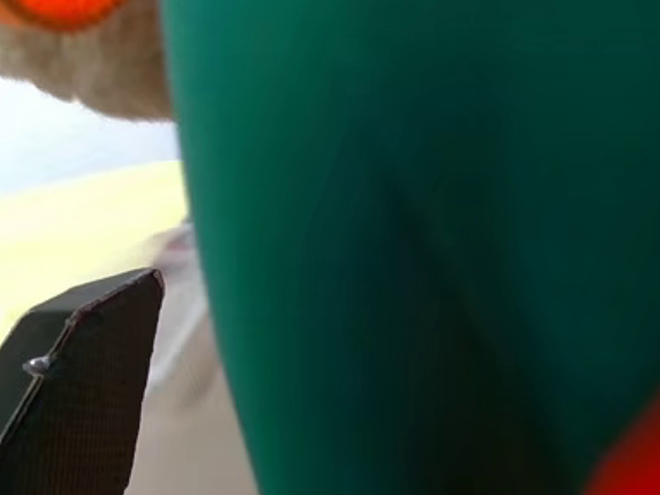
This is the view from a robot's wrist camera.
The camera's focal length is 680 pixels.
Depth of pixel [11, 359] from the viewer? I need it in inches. 2.8 inches.
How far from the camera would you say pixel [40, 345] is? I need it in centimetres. 7.1 centimetres.
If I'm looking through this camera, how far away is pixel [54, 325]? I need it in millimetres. 74 millimetres.
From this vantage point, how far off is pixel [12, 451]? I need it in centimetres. 6.1 centimetres.
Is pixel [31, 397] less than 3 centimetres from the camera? Nope.
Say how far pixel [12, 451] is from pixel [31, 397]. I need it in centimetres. 0.5 centimetres.
